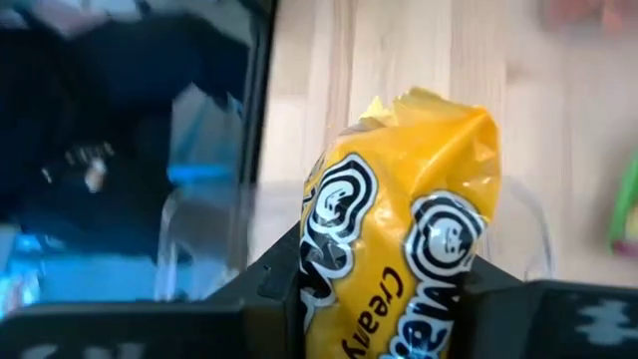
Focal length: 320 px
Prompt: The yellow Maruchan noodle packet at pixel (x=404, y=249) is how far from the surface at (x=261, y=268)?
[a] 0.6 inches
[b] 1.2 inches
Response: b

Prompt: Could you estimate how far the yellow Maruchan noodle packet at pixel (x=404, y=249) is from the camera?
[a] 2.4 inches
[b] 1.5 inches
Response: a

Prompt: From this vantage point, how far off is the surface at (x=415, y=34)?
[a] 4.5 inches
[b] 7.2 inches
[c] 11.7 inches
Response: c

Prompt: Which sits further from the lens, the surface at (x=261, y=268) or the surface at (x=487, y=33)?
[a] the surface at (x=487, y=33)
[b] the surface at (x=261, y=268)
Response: a

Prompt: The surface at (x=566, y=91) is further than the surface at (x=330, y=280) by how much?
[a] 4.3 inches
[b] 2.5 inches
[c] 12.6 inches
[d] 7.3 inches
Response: d

